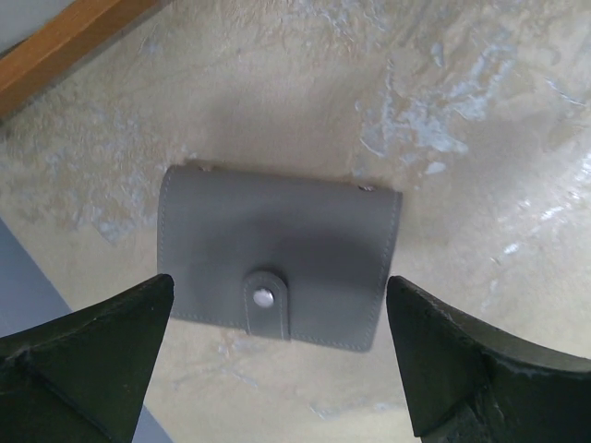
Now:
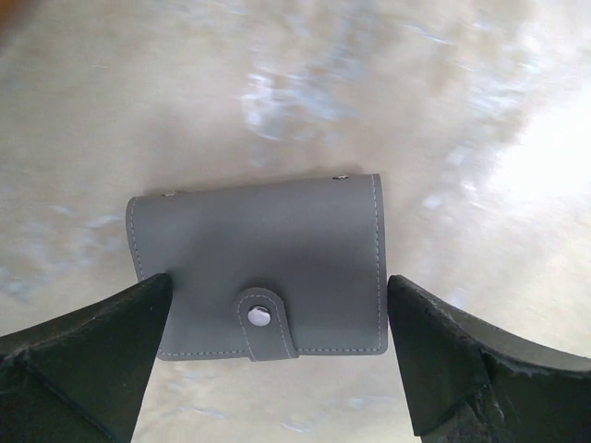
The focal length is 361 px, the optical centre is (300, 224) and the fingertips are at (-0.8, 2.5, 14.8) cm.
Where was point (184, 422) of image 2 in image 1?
[222, 381]
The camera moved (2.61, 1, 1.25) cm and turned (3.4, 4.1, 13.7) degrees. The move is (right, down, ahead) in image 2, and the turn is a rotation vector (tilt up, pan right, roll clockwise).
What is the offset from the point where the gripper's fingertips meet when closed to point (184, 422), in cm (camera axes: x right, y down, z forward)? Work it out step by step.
In image 1: (222, 381)
Lens distortion: small
Without the rotation = (222, 381) rotated by (-3.4, -4.1, -13.7) degrees = (236, 428)
Disparity in x = 236 − 184 = 52 px
Pixels from centre = 236 − 300 = -64 px
Depth = (focal length × move right − pixels from centre × move ahead) / disparity = (361 × 2.61 − (-64) × 1.25) / 52 = (942.21 − (-80)) / 52 = 1022.21 / 52 = 19.7 cm
Right of the camera ≈ -6.4 cm
Down from the camera ≈ 11.0 cm
Offset = (right, down, depth) − fingertips = (-6.4, 11.0, 19.7) − (-0.8, 2.5, 14.8) = (-5.6, 8.5, 4.9) cm
Between the fingers? no
